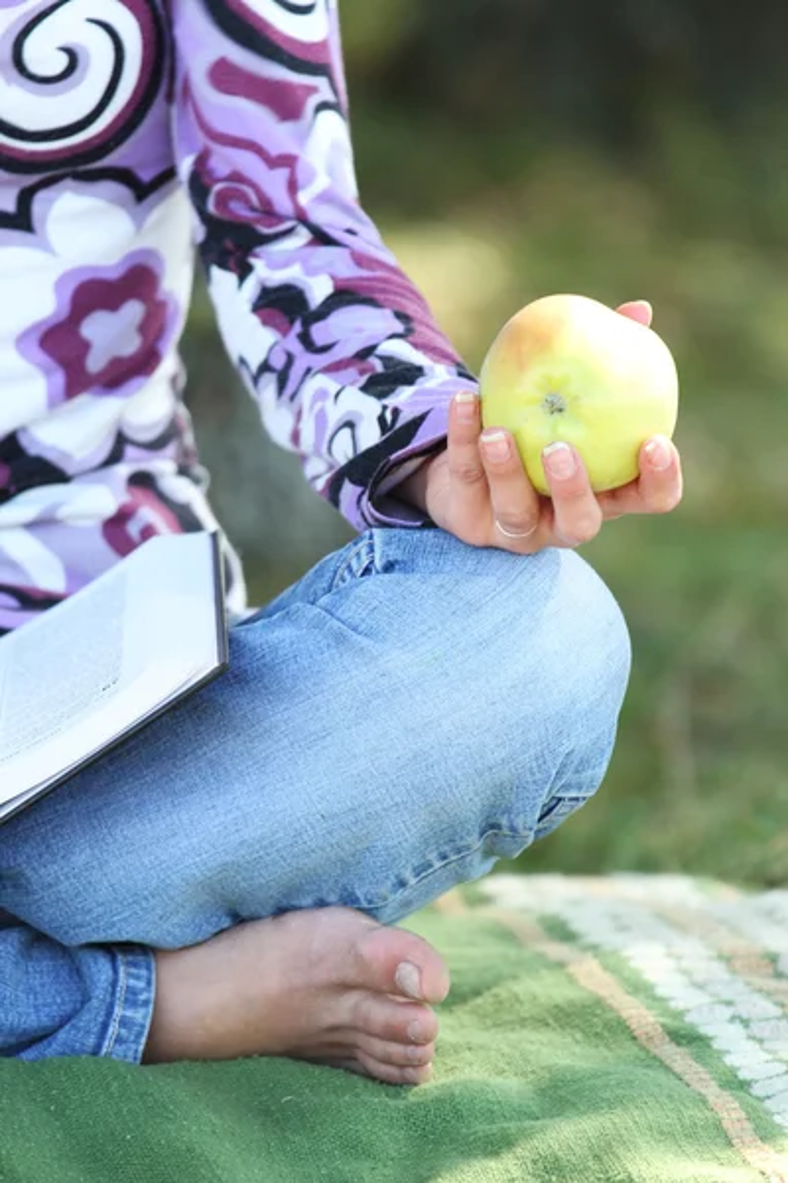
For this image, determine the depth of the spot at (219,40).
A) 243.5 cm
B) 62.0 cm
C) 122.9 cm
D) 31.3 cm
C)
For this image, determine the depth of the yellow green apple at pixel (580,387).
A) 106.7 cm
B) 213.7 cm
A)
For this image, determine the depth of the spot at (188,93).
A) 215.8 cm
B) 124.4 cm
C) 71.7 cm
B)
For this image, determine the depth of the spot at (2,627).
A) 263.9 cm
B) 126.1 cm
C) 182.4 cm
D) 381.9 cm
B)
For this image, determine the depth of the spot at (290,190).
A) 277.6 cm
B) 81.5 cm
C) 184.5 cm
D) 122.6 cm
D)
